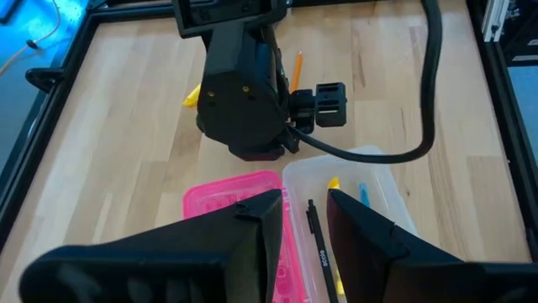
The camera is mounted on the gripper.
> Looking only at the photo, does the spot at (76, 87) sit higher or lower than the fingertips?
Higher
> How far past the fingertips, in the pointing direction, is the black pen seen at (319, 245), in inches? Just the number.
6.9
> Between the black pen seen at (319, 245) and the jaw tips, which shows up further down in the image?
The black pen seen at (319, 245)
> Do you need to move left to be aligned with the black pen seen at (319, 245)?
Nope
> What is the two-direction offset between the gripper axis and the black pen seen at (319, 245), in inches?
1.8 to the right, then 6.3 down
